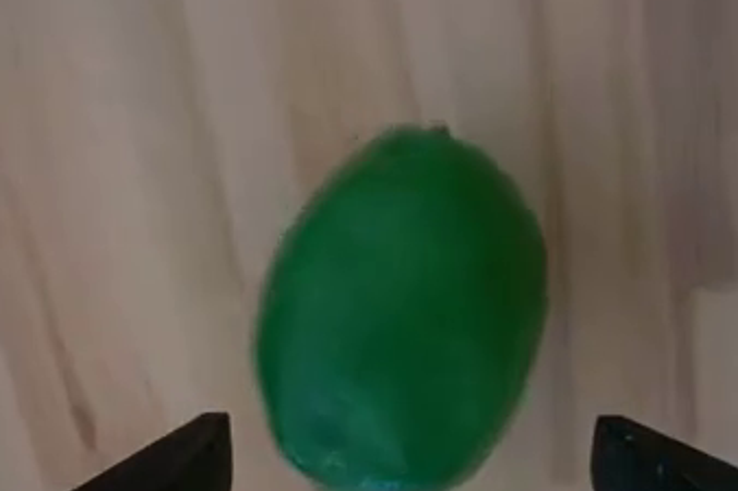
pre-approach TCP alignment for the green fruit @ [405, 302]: 0.2 cm left; 1.4 cm up
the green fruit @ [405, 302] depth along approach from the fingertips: 3.3 cm
